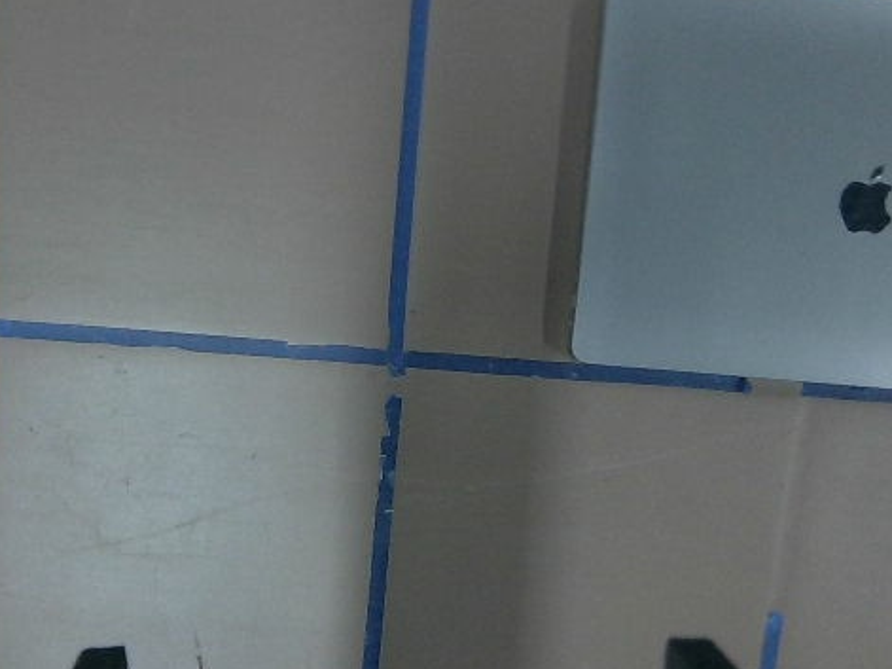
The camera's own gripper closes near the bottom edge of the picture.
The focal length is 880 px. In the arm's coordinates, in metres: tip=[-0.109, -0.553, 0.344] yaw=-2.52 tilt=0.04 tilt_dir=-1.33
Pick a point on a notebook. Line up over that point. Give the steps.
Notebook: at (754, 215)
Where the gripper would land: (341, 395)
Offset right in the picture ≈ 0.234 m
Offset up in the picture ≈ 0.099 m
Picture right, in the arm's axes = (cos(yaw), sin(yaw)) = (cos(-2.52), sin(-2.52)) = (-0.813, -0.582)
Picture up, in the arm's axes = (-sin(yaw), cos(yaw)) = (0.582, -0.813)
Move = offset right · picture right + offset up · picture up = 0.234 · (-0.813, -0.582) + 0.099 · (0.582, -0.813) = (-0.133, -0.217) m
Target = tip + move = (-0.109, -0.553) + (-0.133, -0.217) = (-0.242, -0.770) m
Distance to move = √((-0.133)² + (-0.217)²) = 0.255 m
Lined up already (within 0.02 m)? 0.255 ≥ 0.02, so no
